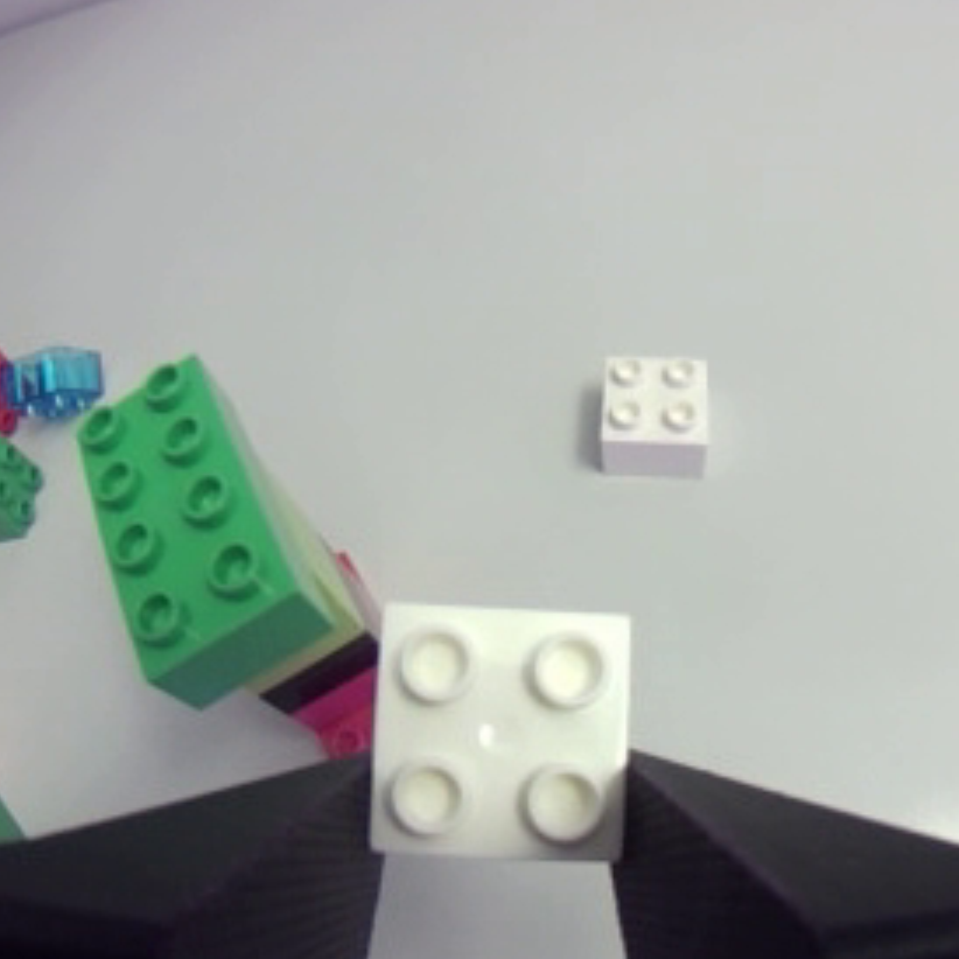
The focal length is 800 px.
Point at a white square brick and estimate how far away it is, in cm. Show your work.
Position in the image: (505, 684)
Edges: (376, 727), (625, 740)
Size in pixels = sqrt((625 - 376)^2 + (740 - 727)^2) = 249 px
Actual size ≈ 3.1 cm
Depth = focal length * actual size / size in pixels = 800 * 3.1 / 249 = 10.0 cm
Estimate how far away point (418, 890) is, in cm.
19.9
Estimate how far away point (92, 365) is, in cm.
28.9
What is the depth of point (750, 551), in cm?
22.5
